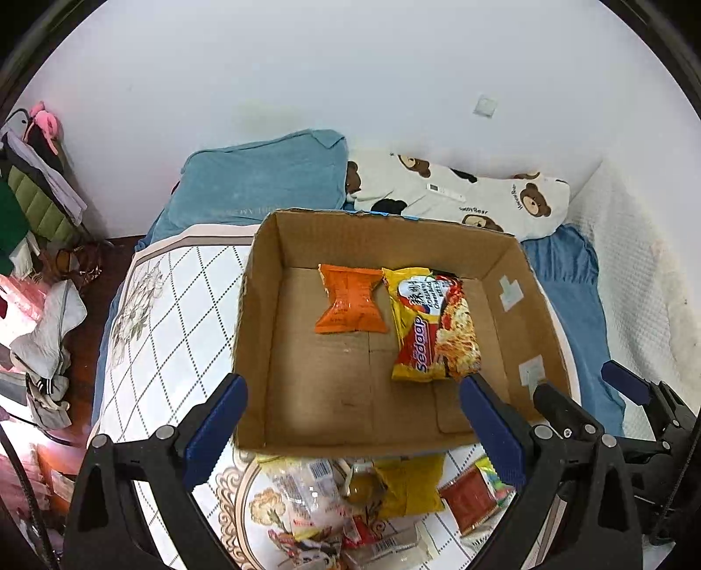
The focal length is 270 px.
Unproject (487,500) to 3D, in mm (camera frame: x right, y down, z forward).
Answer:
(171, 253, 231)

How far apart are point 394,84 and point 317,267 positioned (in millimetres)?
768

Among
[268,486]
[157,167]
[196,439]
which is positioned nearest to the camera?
[196,439]

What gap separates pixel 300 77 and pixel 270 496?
3.337ft

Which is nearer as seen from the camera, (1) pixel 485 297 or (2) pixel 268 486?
(2) pixel 268 486

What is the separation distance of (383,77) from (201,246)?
2.574 feet

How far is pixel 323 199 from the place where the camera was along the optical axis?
868 mm

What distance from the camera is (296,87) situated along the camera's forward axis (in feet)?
2.21

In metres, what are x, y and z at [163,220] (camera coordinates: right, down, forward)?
(-0.672, -0.276, 0.766)

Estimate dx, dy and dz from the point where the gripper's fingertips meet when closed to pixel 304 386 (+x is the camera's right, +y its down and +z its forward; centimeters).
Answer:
(-5.0, 6.2, 14.9)

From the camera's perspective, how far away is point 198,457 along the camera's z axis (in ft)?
0.20

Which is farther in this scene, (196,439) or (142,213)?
(142,213)

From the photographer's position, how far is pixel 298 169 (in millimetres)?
854

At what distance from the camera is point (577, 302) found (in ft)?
2.54

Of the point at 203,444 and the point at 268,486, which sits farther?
the point at 268,486

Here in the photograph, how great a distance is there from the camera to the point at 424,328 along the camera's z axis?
0.30 meters

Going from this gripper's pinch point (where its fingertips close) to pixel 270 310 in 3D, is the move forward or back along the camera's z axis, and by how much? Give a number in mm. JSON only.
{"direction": "forward", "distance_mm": 155}

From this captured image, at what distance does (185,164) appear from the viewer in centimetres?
83.6

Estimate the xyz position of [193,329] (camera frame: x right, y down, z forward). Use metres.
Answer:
(-0.191, 0.040, 0.287)

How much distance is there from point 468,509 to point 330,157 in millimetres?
1003

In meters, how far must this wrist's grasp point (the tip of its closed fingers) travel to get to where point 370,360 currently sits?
0.18

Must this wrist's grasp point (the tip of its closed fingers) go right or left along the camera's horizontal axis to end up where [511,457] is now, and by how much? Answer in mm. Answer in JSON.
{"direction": "right", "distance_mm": 49}

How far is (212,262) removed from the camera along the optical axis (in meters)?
0.33

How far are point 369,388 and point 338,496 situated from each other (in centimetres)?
13.0

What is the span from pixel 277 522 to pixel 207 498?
3.20 inches

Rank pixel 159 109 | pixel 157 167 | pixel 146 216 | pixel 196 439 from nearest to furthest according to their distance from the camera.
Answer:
1. pixel 196 439
2. pixel 159 109
3. pixel 157 167
4. pixel 146 216

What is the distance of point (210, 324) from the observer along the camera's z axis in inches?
11.51
